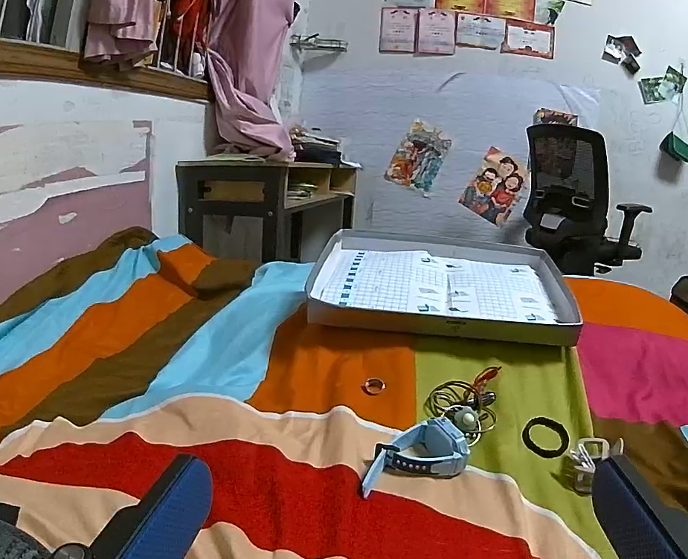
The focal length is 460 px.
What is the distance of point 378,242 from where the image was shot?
29.88 inches

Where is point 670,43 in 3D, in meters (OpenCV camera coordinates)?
(1.803, -1.454, 1.895)

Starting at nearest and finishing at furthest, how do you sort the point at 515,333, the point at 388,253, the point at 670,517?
the point at 670,517, the point at 515,333, the point at 388,253

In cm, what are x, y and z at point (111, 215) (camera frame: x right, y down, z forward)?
(-64.5, -18.7, 114.4)

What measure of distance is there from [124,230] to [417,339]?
0.973 metres

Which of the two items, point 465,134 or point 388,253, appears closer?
point 388,253

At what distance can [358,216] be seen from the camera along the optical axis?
2583mm

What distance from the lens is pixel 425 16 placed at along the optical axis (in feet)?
7.326

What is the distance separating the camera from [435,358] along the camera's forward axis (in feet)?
1.709

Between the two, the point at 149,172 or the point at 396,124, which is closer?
the point at 149,172

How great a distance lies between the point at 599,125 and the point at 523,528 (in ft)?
8.058

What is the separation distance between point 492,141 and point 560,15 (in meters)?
0.880

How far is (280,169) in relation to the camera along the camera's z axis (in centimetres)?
139.3

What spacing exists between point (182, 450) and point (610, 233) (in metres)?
2.366

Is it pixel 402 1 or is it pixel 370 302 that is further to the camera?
pixel 402 1

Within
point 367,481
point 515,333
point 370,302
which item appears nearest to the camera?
point 367,481

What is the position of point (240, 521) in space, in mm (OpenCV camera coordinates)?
(-79, 171, 292)

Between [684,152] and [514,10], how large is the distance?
1.232 m

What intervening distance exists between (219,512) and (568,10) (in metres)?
2.753

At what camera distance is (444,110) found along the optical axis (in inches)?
92.11

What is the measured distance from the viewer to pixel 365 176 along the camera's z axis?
2.521 m

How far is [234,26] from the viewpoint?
1.536 metres

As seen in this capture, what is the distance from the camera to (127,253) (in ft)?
3.602
